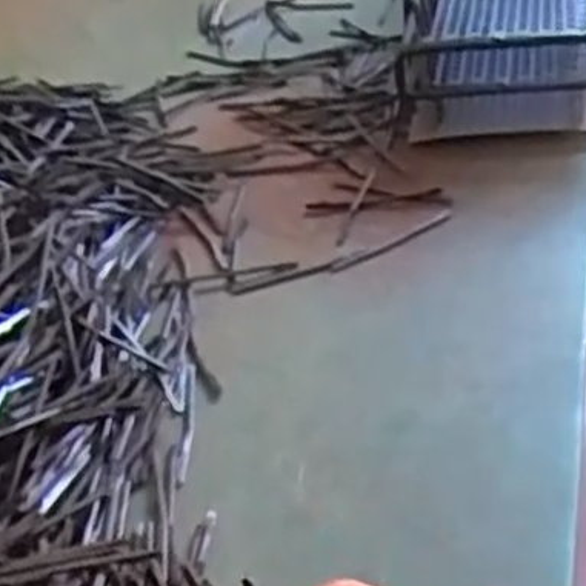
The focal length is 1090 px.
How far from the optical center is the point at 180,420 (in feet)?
1.958

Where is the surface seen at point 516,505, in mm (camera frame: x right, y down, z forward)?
(107, 102, 520)

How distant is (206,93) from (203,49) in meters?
0.115

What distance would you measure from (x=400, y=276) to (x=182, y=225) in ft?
0.587

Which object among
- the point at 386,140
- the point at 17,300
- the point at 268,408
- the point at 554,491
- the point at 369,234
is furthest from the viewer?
the point at 386,140

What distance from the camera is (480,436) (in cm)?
55.9

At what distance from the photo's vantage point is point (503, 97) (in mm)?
795

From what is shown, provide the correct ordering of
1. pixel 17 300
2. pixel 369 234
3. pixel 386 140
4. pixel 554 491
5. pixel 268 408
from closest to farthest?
pixel 554 491
pixel 268 408
pixel 17 300
pixel 369 234
pixel 386 140

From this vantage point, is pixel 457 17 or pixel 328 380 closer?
pixel 328 380

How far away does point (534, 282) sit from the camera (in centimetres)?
67.1

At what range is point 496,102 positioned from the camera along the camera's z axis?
2.618ft

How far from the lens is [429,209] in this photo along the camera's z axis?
0.752 metres

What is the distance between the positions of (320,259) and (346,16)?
0.448m

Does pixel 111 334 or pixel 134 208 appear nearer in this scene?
pixel 111 334

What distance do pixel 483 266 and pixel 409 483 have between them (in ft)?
0.661

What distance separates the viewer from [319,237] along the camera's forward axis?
29.66 inches

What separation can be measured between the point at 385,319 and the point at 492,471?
151 millimetres

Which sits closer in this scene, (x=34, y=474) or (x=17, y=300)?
(x=34, y=474)

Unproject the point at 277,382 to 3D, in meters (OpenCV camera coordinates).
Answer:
(-0.008, 0.051, 0.626)

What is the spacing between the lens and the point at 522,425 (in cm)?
56.0

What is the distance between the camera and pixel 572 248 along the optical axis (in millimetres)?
686

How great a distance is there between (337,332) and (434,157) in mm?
216

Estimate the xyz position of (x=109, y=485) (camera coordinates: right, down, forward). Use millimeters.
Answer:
(-92, 97, 561)
